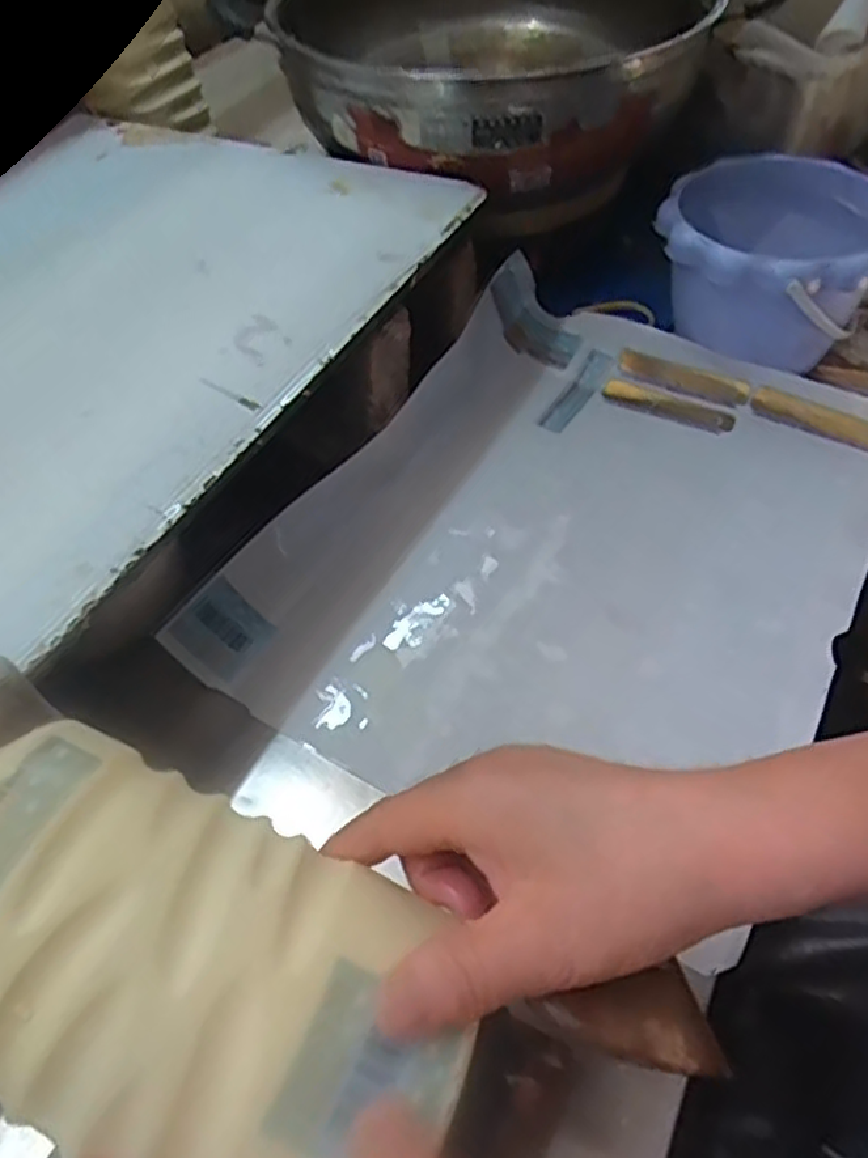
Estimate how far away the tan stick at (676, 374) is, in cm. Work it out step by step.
Opposite edges: (618, 361), (748, 398)
Physical size ≈ 9.4 cm
Size in pixels = sqrt((748 - 618)^2 + (398 - 361)^2) = 135 px
Focal length ≈ 820 px
Depth = focal length * physical size / size in pixels = 820 * 9.4 / 135 = 57.1 cm
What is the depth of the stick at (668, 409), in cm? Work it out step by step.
Opposite edges: (603, 386), (733, 426)
Physical size ≈ 9.7 cm
Size in pixels = sqrt((733 - 603)^2 + (426 - 386)^2) = 136 px
Depth = focal length * physical size / size in pixels = 820 * 9.7 / 136 = 58.5 cm
